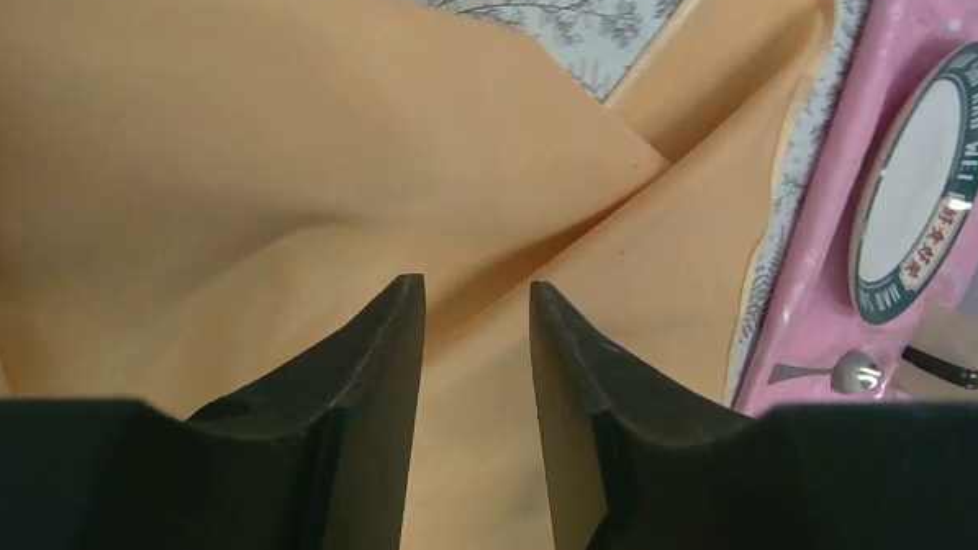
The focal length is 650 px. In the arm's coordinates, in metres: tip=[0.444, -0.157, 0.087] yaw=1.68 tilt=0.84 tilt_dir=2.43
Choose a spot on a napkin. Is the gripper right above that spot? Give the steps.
Napkin: pixel (221, 139)
Spot straight below the gripper: (344, 218)
Gap right in the picture ~ -0.033 m
Gap up in the picture ~ 0.029 m
Picture right, in the arm's axes = (cos(yaw), sin(yaw)) = (cos(1.68), sin(1.68)) = (-0.109, 0.994)
Picture up, in the arm's axes = (-sin(yaw), cos(yaw)) = (-0.994, -0.109)
Move = gap right * picture right + gap up * picture up = -0.033 * (-0.109, 0.994) + 0.029 * (-0.994, -0.109) = (-0.025, -0.036) m
New position = tip + move = (0.444, -0.157) + (-0.025, -0.036) = (0.419, -0.193) m
Length of the move = sqrt((-0.025)**2 + (-0.036)**2) = 0.044 m
Lined up (within 0.02 m)? 0.044 >= 0.02, so no
